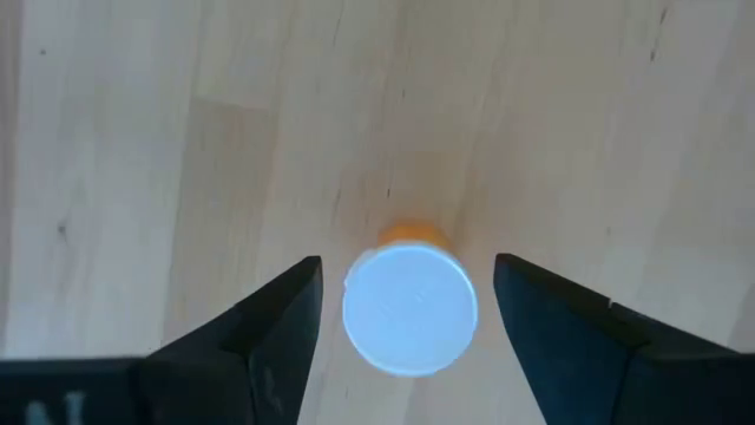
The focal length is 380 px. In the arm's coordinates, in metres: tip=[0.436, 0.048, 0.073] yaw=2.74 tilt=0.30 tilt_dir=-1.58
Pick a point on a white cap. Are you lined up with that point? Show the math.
White cap: at (409, 299)
Where the gripper would land: (415, 262)
Gap right in the picture: about -0.002 m
Gap up in the picture: about -0.014 m
Picture right, in the arm's axes = (cos(yaw), sin(yaw)) = (cos(2.74), sin(2.74)) = (-0.920, 0.391)
Picture up, in the arm's axes = (-sin(yaw), cos(yaw)) = (-0.391, -0.920)
Move = gap right * picture right + gap up * picture up = -0.002 * (-0.920, 0.391) + (-0.014) * (-0.391, -0.920) = (0.007, 0.012) m
New position = tip + move = (0.436, 0.048) + (0.007, 0.012) = (0.443, 0.060) m
Length of the move = sqrt(0.007^2 + 0.012^2) = 0.014 m
Lined up (within 0.02 m)? 0.014 < 0.02, so yes
